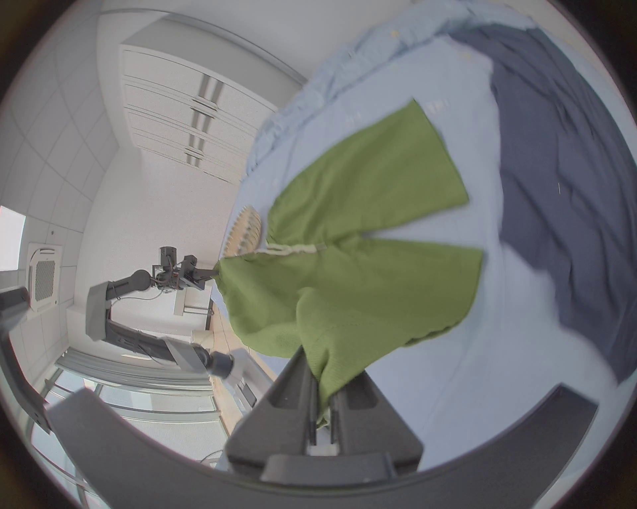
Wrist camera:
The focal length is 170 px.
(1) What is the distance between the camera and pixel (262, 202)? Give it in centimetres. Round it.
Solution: 72
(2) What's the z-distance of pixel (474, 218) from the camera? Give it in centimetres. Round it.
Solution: 16
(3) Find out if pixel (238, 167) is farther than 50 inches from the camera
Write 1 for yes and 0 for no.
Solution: 1
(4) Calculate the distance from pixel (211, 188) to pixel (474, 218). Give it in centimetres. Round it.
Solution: 313
